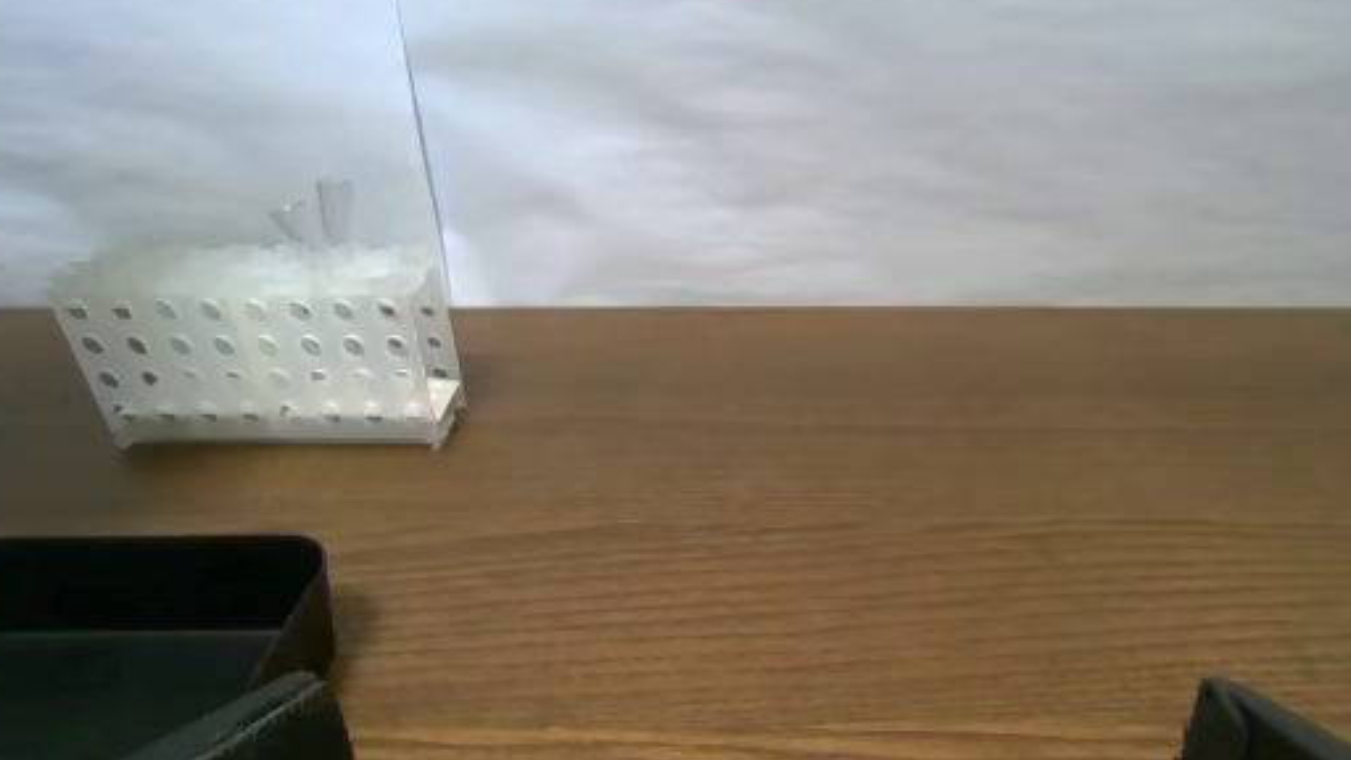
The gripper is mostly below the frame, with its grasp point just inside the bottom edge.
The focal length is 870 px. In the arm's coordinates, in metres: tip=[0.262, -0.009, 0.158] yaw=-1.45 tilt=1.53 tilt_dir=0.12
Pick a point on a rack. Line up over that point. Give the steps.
Rack: pixel (259, 354)
Spot straight below the gripper: below the picture
Error right in the picture ≈ -0.265 m
Error up in the picture ≈ 0.338 m
Picture right, in the arm's axes = (cos(yaw), sin(yaw)) = (cos(-1.45), sin(-1.45)) = (0.121, -0.993)
Picture up, in the arm's axes = (-sin(yaw), cos(yaw)) = (0.993, 0.121)
Move = error right × picture right + error up × picture up = -0.265 × (0.121, -0.993) + 0.338 × (0.993, 0.121) = (0.304, 0.304) m
Target = tip + move = (0.262, -0.009) + (0.304, 0.304) = (0.566, 0.295) m
Length of the move = √(0.304² + 0.304²) = 0.430 m
Lined up to begin with (within 0.02 m)? 0.430 ≥ 0.02, so no
